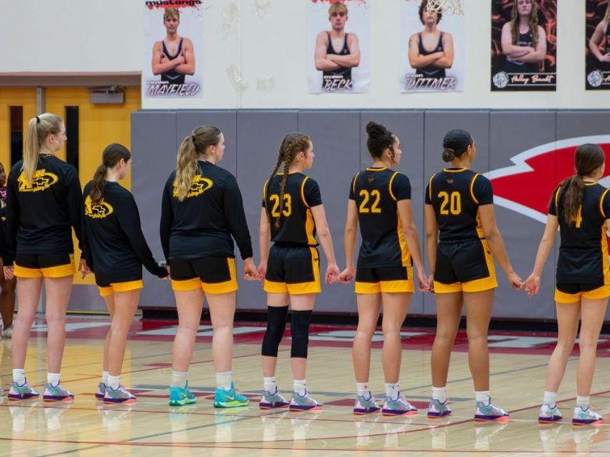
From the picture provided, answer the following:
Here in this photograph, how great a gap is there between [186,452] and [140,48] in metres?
16.4

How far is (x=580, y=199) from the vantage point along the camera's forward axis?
15964 mm

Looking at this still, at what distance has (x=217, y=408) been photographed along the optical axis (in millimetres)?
17508

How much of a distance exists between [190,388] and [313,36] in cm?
1014

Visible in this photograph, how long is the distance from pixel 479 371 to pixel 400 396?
1191mm

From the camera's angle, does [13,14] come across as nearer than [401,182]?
No

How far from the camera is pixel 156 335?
90.1 ft

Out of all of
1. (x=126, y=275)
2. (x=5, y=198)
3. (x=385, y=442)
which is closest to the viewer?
(x=385, y=442)

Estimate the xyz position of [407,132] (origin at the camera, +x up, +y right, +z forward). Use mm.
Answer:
(1069, 1145, 28255)

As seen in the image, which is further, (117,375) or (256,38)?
(256,38)

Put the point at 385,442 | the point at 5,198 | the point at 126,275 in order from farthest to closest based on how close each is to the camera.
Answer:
1. the point at 5,198
2. the point at 126,275
3. the point at 385,442

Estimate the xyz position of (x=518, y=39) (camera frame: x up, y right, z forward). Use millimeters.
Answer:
(2059, 2318, 27522)

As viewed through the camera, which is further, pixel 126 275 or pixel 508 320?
pixel 508 320

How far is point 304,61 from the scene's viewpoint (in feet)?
95.8

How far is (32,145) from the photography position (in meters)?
18.1

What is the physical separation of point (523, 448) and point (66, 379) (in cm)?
703

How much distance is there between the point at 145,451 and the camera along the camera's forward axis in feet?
47.2

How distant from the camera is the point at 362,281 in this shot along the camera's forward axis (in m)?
16.9

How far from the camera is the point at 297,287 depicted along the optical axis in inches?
676

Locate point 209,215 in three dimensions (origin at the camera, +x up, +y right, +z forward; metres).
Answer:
(0.09, -0.65, 17.18)

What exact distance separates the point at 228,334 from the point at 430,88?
447 inches

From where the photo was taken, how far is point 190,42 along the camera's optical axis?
98.4ft

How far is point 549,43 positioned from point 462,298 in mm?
11093
